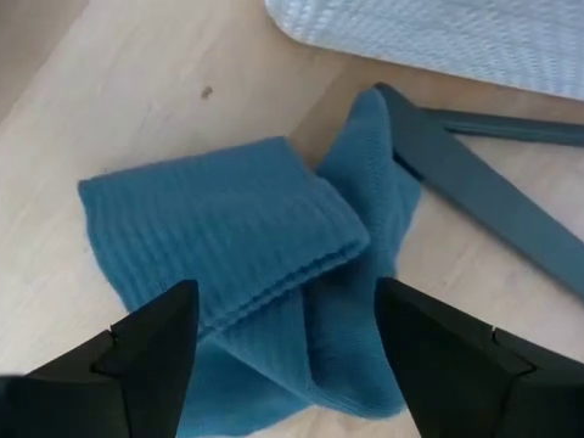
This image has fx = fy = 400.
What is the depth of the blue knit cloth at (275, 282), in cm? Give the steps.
True span ≈ 9.4 cm
Edges: (233, 148), (314, 403)
Span in the image = sqrt((314 - 233)^2 + (403 - 148)^2) = 268 px
Depth = focal length * true span / span in the image = 400 * 9.4 / 268 = 14.0 cm
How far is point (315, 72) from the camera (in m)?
0.166
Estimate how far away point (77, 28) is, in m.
0.155
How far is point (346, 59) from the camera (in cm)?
16.7
